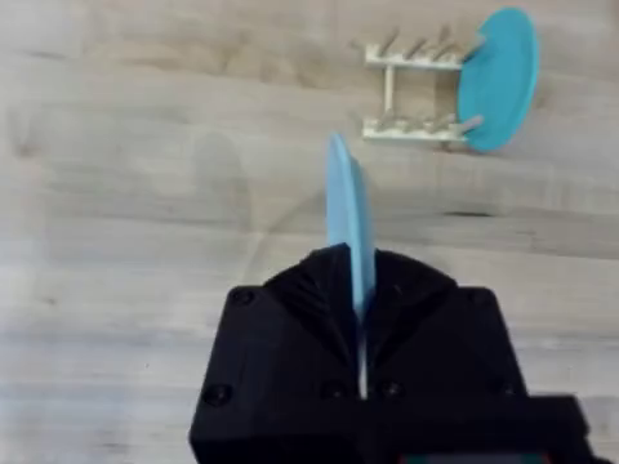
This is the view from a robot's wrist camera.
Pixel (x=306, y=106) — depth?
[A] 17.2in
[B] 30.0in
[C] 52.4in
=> [A]
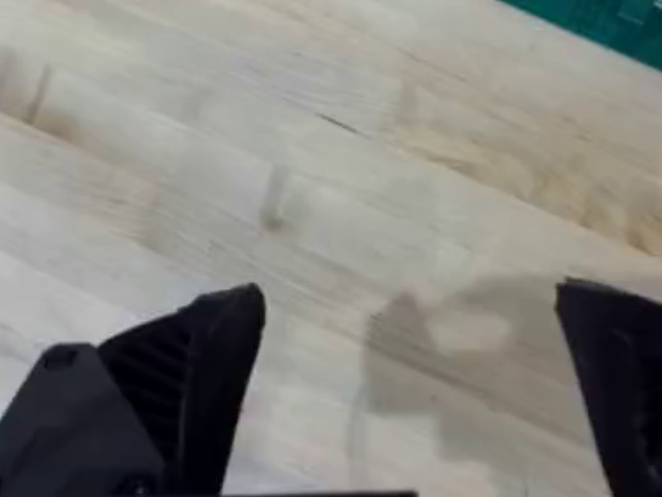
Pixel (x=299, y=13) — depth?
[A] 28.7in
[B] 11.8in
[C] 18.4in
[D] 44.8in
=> [C]
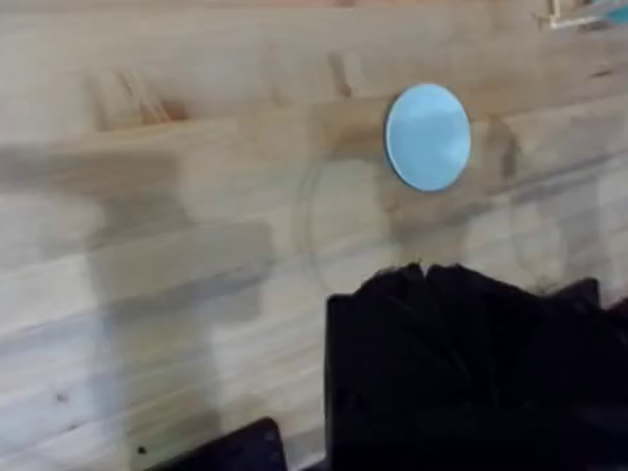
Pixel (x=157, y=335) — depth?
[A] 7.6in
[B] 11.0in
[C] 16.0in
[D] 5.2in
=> [C]
